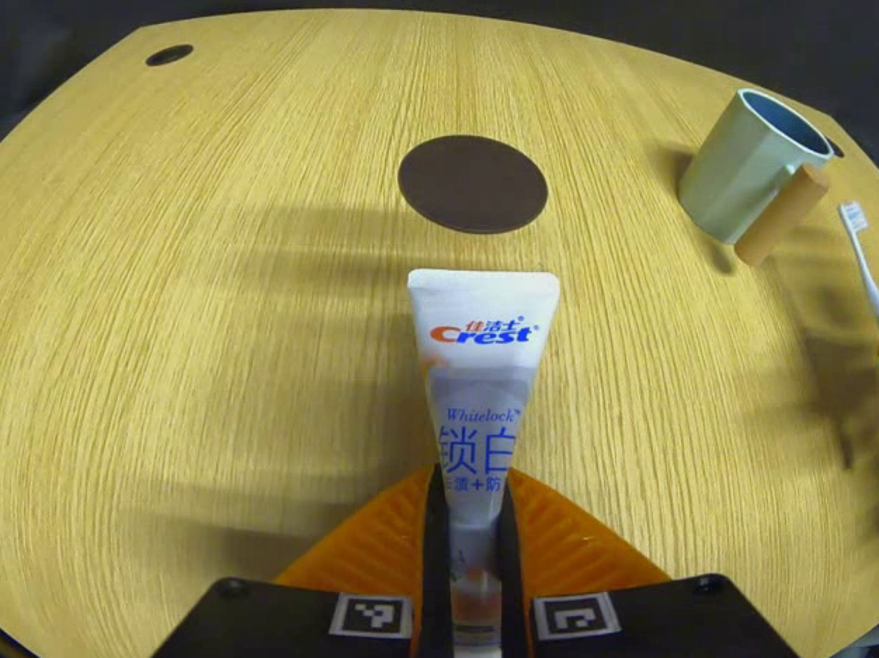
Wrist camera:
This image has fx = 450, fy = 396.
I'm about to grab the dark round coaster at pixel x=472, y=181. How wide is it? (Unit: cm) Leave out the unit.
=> 9.9
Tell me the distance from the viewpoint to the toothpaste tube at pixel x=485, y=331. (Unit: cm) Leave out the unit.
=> 13.7
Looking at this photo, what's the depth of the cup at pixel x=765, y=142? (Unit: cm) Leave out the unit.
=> 22.4
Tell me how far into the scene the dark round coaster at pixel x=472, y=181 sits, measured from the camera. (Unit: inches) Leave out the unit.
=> 11.4
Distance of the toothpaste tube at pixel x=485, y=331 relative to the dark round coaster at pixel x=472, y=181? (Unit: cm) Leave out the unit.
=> 18.0
